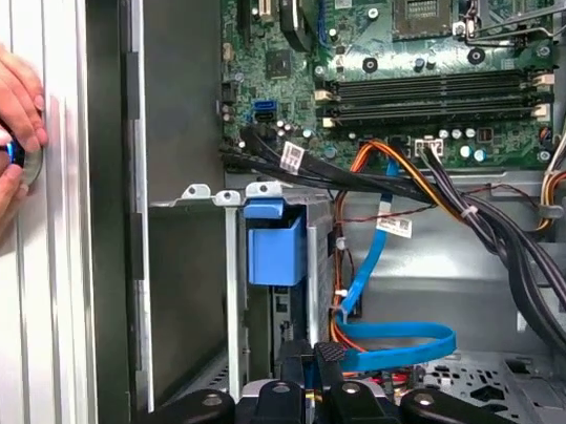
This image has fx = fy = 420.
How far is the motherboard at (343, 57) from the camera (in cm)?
30.9
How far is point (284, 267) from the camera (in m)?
0.192
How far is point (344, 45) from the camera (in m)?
0.321
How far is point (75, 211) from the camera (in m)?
0.409
